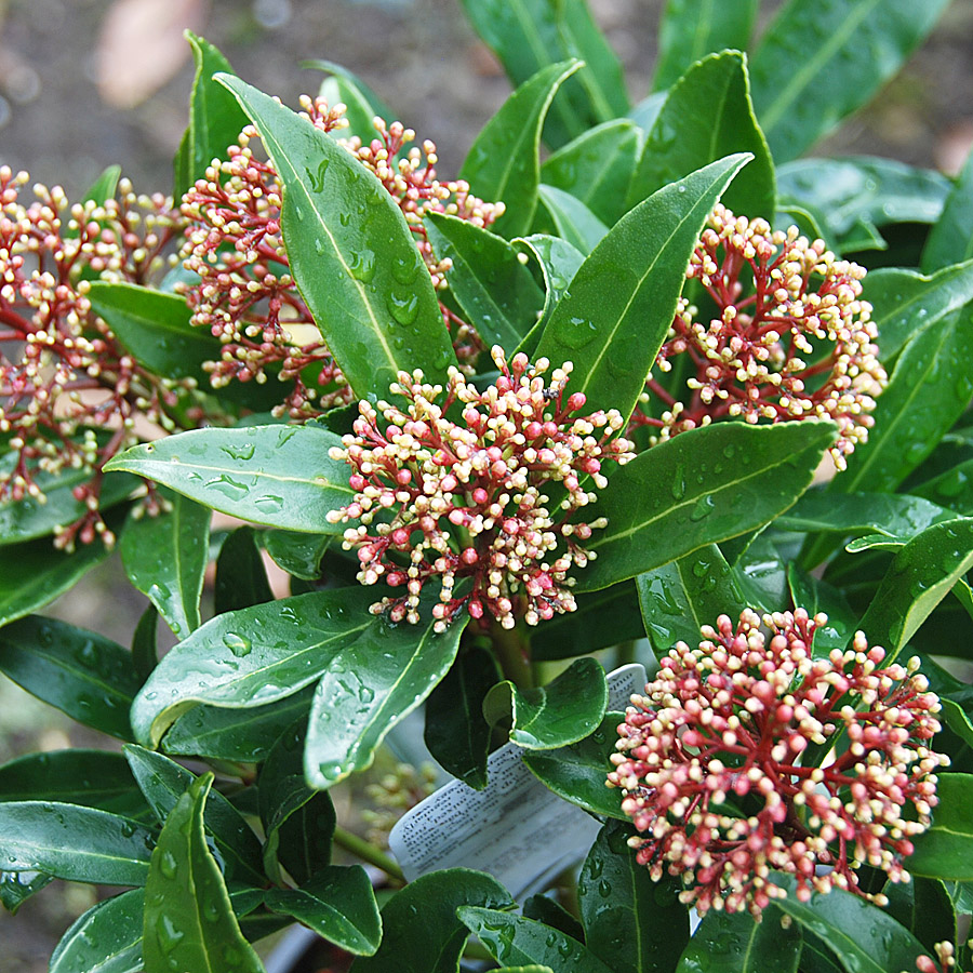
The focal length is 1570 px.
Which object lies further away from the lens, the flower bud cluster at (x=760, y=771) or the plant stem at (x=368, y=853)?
the plant stem
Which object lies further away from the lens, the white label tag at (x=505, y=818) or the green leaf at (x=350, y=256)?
the white label tag
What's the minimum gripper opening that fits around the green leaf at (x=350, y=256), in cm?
2.4 cm
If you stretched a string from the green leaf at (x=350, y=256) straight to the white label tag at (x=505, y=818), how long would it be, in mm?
133 mm
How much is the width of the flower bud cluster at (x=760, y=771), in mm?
60 mm
